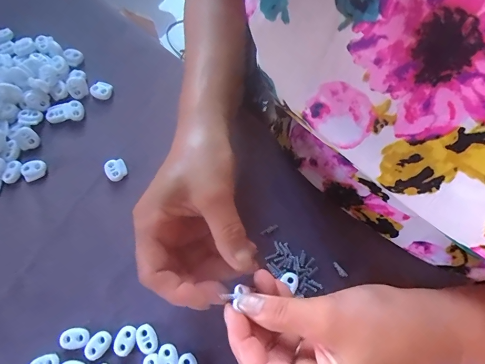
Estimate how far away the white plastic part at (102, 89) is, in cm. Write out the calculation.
Endpoints: (89, 90), (112, 90)
Actual span ≈ 2.5 cm
Span in pixels = 112 - 89 = 23 px
Focal length ≈ 320 px
Distance from the camera = focal length × actual span / span in pixels = 320 × 2.5 / 23 = 34.8 cm
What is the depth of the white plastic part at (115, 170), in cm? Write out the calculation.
Endpoints: (104, 170), (127, 170)
Actual span ≈ 2.3 cm
Span in pixels = 127 - 104 = 23 px
Distance from the camera = focal length × actual span / span in pixels = 320 × 2.3 / 23 = 32.0 cm
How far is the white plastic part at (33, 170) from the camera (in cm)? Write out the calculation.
Endpoints: (20, 170), (46, 170)
Actual span ≈ 2.5 cm
Span in pixels = 46 - 20 = 26 px
Distance from the camera = focal length × actual span / span in pixels = 320 × 2.5 / 26 = 30.8 cm
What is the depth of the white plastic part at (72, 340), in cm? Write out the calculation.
Endpoints: (59, 338), (89, 338)
Actual span ≈ 2.5 cm
Span in pixels = 89 - 59 = 30 px
Distance from the camera = focal length × actual span / span in pixels = 320 × 2.5 / 30 = 26.7 cm
